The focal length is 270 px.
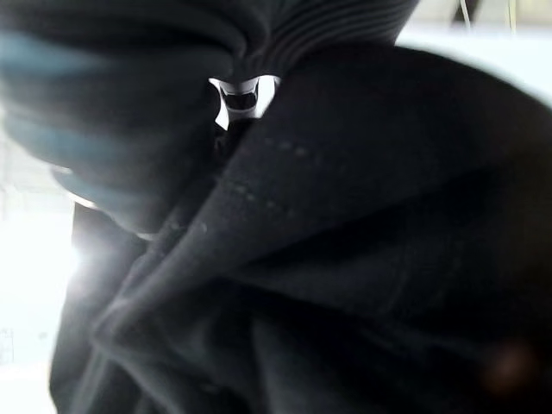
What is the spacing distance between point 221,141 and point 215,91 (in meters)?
0.013

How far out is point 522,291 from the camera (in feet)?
0.177

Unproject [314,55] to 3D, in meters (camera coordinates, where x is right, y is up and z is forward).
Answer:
(0.011, 0.037, 0.061)

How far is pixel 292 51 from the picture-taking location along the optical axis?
6.4 cm

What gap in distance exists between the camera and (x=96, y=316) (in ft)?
0.234

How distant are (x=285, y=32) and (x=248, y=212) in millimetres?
40

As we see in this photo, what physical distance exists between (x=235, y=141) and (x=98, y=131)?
0.034 metres

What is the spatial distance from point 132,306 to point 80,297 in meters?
0.023

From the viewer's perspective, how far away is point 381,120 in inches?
2.24

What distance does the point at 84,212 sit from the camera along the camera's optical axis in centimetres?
9.6

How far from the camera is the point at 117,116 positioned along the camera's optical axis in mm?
61

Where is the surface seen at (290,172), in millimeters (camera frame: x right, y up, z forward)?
(6, 10, 57)

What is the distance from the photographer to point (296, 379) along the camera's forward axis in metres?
0.066

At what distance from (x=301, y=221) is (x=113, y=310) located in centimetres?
5.0

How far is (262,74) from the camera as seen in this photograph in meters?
0.074

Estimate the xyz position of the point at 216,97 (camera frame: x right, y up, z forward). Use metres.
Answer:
(-0.012, 0.032, 0.070)

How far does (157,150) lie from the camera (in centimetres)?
6.7
